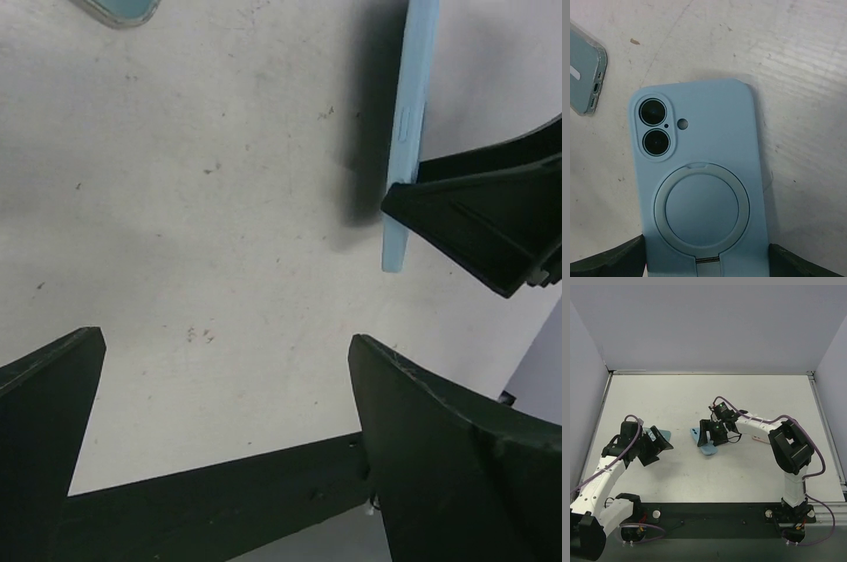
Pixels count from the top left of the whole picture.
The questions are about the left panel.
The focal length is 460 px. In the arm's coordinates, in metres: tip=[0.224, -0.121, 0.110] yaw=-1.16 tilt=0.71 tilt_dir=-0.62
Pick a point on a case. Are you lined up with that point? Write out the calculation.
Case: at (407, 129)
Spot straight below the gripper: (109, 235)
Offset right in the image ≈ 0.149 m
Offset up in the image ≈ 0.039 m
Image right, in the arm's axes = (cos(yaw), sin(yaw)) = (cos(-1.16), sin(-1.16)) = (0.399, -0.917)
Image up, in the arm's axes = (-sin(yaw), cos(yaw)) = (0.917, 0.399)
Move = offset right · image right + offset up · image up = 0.149 · (0.399, -0.917) + 0.039 · (0.917, 0.399) = (0.095, -0.121) m
Target = tip + move = (0.224, -0.121) + (0.095, -0.121) = (0.319, -0.242) m
Length of the move = √(0.095² + (-0.121)²) = 0.154 m
Lined up (within 0.02 m)? 0.154 ≥ 0.02, so no
